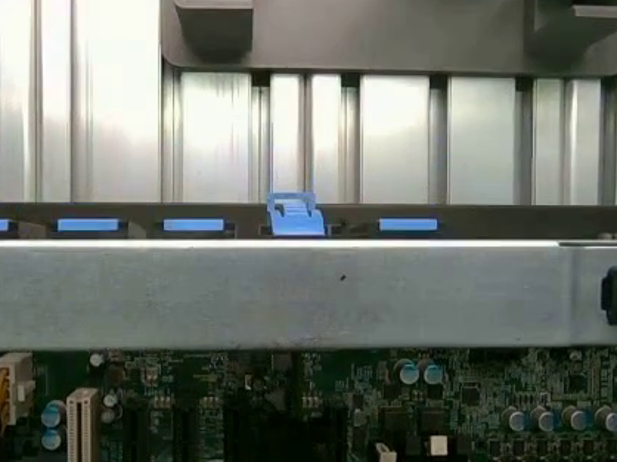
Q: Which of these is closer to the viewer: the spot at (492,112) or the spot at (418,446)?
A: spot at (418,446)
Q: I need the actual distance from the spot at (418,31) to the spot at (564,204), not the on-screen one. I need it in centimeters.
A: 10.3
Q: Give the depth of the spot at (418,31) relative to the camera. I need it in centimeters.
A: 26.8
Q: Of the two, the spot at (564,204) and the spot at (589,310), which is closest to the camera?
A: spot at (589,310)
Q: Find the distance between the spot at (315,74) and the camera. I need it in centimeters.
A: 26.6
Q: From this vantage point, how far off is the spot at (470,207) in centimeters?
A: 25.4
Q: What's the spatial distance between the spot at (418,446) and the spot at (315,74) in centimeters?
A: 16.5
